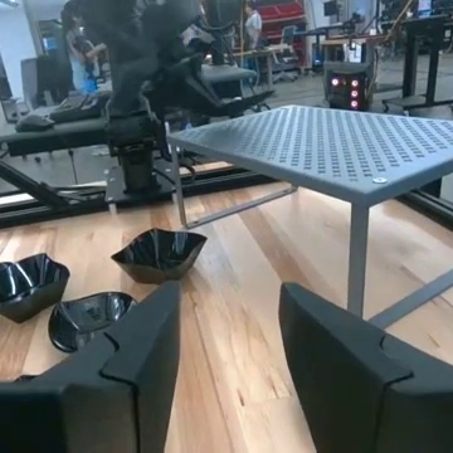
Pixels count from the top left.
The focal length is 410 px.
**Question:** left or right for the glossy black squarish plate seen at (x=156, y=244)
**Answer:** Pretty sure it's left.

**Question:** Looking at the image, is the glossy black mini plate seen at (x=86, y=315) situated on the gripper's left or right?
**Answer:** Looks like left.

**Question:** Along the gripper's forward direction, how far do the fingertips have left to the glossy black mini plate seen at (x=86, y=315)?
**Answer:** Looks like 24.7 centimetres.

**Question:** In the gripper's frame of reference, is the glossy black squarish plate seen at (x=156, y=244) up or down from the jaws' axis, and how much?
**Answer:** Go 14.3 centimetres down.

